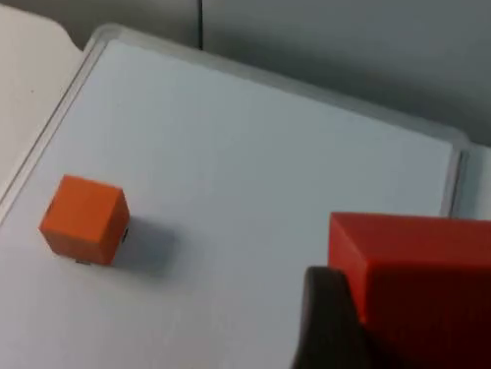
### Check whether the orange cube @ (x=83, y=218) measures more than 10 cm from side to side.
no

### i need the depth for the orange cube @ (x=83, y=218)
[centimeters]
It's 47.2 cm away.

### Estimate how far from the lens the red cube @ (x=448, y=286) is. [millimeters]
Roughly 96 mm.

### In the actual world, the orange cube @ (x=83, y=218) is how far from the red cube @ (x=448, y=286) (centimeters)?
roughly 40.8 cm

